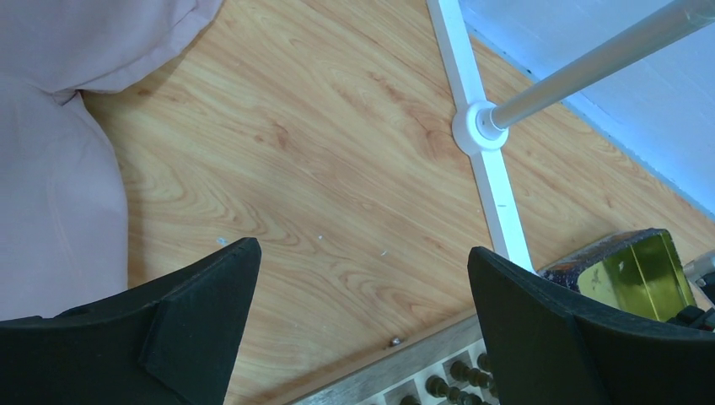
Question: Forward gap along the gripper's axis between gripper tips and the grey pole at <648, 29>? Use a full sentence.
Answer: In the gripper's forward direction, the gap from the tips to the grey pole at <648, 29> measures 15.9 cm.

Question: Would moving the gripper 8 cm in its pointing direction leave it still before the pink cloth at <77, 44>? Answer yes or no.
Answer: yes

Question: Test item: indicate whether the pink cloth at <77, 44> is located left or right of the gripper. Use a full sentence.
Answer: To bring the tool in line with the pink cloth at <77, 44>, nudge it left.

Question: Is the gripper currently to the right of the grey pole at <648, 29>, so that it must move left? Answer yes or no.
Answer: no

